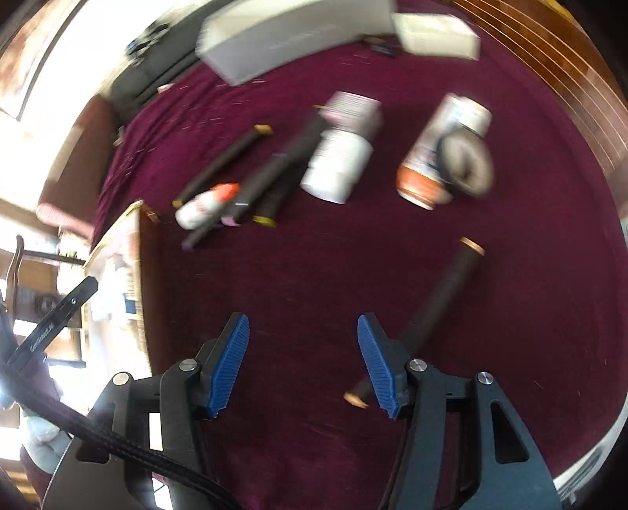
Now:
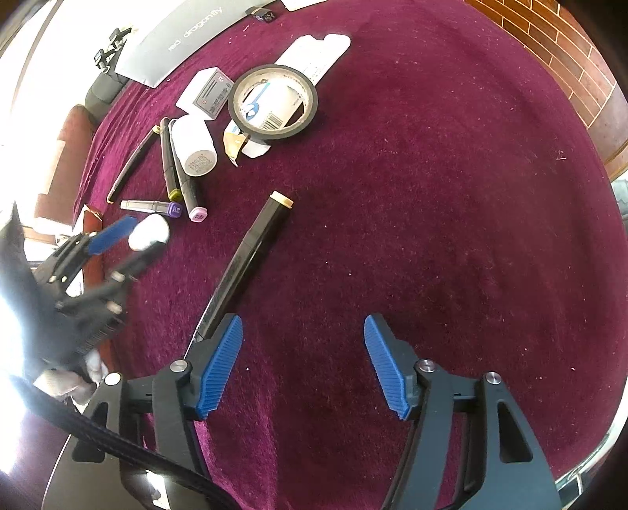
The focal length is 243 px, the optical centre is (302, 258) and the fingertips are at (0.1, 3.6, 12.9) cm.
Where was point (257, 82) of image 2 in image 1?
[459, 141]
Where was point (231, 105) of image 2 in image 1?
[441, 153]
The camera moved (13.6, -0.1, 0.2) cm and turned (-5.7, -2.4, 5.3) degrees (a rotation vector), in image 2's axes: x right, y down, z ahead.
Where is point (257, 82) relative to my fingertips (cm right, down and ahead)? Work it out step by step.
Match in image 1: (459, 141)
Lens distortion: too large to triangulate
Depth by eye ≈ 11.9 cm
Right of the camera ≈ -2.8 cm
Down from the camera ≈ -10.8 cm
Offset = (right, down, depth) - fingertips = (-2.8, -10.8, 11.9) - (0.1, 3.6, 12.9) = (-2.9, -14.4, -1.0) cm
Would the fingertips close on that exact spot? no
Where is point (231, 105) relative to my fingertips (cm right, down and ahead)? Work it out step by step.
Match in image 1: (441, 153)
Lens distortion: too large to triangulate
Depth by eye ≈ 11.9 cm
Right of the camera ≈ -4.2 cm
Down from the camera ≈ -9.1 cm
Offset = (right, down, depth) - fingertips = (-4.2, -9.1, 11.9) - (0.1, 3.6, 12.9) = (-4.3, -12.7, -1.0) cm
Would the fingertips close on that exact spot? no
